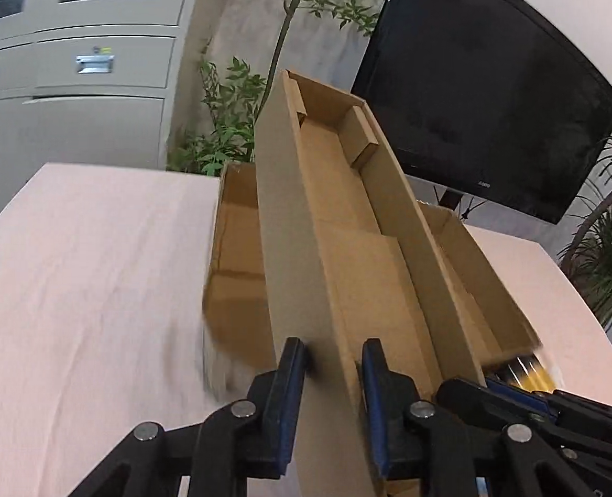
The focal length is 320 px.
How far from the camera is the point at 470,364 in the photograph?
14.5 centimetres

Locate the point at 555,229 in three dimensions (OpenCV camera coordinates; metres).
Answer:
(1.248, -0.107, 1.261)

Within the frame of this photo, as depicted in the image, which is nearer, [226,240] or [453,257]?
[226,240]

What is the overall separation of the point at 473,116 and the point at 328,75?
49.1 centimetres

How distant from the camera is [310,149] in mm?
241

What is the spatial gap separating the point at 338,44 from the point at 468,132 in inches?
19.95

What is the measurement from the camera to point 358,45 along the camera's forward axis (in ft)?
2.962

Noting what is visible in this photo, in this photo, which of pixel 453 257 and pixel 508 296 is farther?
pixel 453 257

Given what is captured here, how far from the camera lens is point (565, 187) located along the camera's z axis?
3.167 ft

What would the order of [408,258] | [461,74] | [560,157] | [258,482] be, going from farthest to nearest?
[560,157] → [461,74] → [258,482] → [408,258]

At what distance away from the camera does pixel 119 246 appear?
399 mm

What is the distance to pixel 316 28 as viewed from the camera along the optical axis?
0.861 meters

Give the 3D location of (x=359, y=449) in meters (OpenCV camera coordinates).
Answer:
(0.016, 0.063, 0.086)

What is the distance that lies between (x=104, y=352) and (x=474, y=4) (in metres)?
1.063

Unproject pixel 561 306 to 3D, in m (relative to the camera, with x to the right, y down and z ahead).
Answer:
(0.636, 0.144, 0.610)

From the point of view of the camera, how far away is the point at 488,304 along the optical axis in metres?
0.489

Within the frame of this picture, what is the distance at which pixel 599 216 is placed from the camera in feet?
3.306

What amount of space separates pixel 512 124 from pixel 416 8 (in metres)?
0.484

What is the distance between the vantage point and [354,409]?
93 mm

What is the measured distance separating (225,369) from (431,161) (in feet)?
2.872

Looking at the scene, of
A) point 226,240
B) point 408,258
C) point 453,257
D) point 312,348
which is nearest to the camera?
point 312,348

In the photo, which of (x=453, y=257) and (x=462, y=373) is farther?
(x=453, y=257)

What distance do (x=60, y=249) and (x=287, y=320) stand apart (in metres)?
0.408
